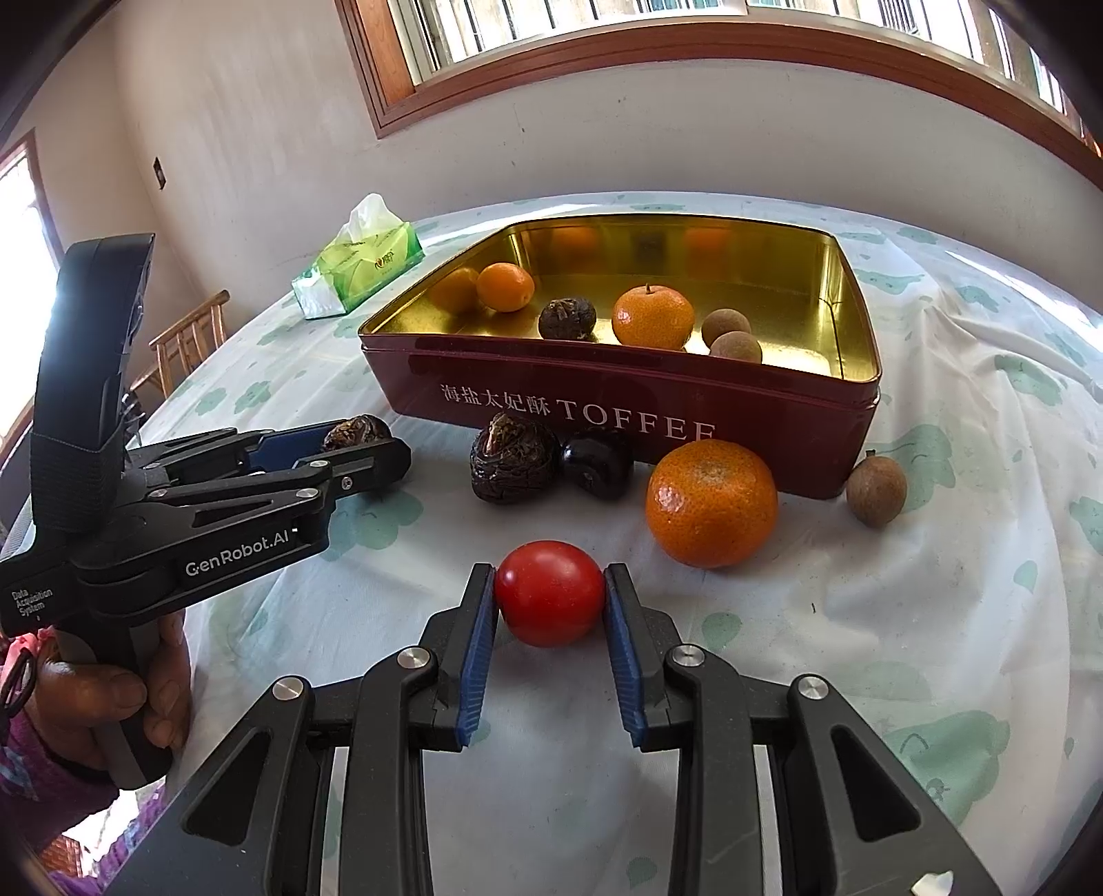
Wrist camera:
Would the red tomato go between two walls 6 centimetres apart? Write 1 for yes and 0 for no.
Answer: 1
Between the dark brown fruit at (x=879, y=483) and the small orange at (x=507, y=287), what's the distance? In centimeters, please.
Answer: 23.9 centimetres
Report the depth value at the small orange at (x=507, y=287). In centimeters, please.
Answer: 26.1 centimetres
